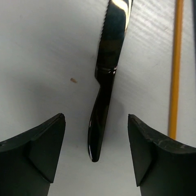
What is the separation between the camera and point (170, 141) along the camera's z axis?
81mm

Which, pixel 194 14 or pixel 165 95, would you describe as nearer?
pixel 194 14

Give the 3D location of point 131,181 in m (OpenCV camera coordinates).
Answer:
(0.044, 0.110, 0.209)

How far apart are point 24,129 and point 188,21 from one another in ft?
0.627

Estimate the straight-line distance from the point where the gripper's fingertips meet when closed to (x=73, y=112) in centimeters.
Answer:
3.0

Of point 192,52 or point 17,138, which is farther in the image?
point 192,52

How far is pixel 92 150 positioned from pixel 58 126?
2.90 inches

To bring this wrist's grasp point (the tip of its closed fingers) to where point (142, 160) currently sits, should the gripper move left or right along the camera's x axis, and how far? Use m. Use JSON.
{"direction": "right", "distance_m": 0.028}

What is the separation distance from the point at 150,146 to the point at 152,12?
10.7 cm

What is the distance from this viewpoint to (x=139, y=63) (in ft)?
0.476

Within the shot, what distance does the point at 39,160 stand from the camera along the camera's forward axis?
0.299ft

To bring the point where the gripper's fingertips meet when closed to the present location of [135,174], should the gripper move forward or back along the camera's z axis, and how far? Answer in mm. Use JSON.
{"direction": "back", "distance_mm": 38}

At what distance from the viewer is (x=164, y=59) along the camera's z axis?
0.143 metres

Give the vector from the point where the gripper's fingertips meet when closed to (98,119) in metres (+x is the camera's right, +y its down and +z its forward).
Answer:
(0.002, 0.004, 0.019)

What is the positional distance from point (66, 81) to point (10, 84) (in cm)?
5.5

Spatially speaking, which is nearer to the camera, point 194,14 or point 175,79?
point 194,14

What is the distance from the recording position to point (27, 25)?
0.135 m

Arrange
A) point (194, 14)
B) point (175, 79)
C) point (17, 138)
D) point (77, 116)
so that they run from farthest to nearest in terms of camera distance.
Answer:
point (77, 116) → point (175, 79) → point (194, 14) → point (17, 138)

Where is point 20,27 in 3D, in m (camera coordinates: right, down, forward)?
(-0.066, -0.059, 0.136)

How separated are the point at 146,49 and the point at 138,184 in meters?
0.107

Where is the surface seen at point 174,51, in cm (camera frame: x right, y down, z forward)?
(6.7, -4.1, 14.0)

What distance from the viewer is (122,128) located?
0.174m

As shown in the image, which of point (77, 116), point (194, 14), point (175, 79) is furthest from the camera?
point (77, 116)

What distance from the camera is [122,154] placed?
19.0 centimetres

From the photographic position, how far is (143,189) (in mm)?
92

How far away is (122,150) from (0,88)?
0.147m

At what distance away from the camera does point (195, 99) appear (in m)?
0.158
